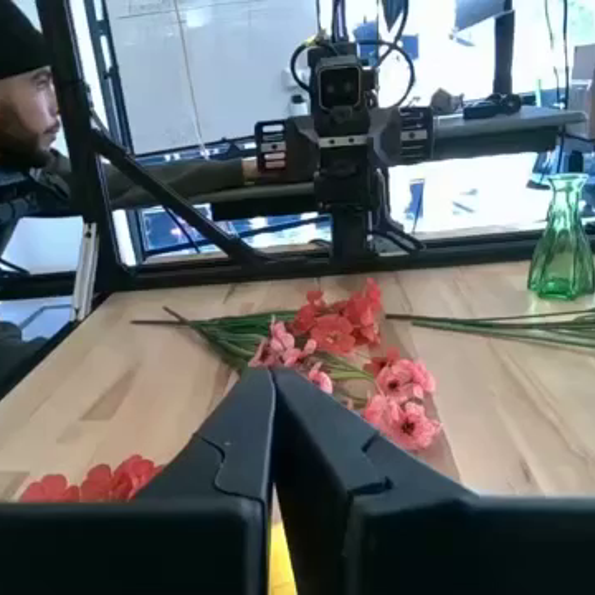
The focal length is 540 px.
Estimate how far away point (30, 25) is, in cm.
68.6
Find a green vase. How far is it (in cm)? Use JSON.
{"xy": [562, 278], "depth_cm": 56.8}
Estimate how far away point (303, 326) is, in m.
0.517
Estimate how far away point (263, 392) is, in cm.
9.1
